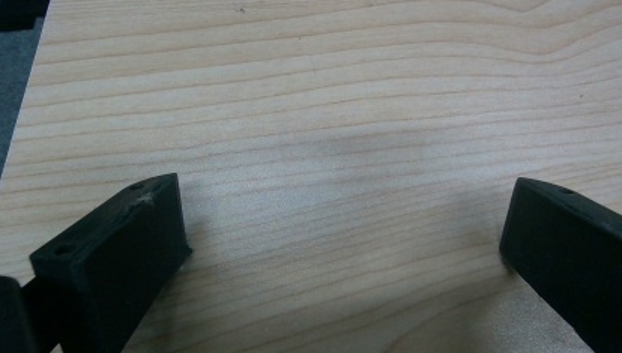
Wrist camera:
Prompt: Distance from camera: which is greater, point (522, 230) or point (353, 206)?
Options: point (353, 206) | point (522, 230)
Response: point (353, 206)

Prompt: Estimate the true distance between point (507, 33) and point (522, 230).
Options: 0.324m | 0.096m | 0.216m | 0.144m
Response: 0.096m

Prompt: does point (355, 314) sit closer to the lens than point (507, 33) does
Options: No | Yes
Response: Yes

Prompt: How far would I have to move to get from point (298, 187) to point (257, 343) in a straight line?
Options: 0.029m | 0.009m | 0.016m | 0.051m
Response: 0.051m

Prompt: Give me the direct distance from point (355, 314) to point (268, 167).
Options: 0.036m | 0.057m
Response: 0.057m

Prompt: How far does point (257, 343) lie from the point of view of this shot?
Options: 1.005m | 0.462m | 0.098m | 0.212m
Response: 0.098m

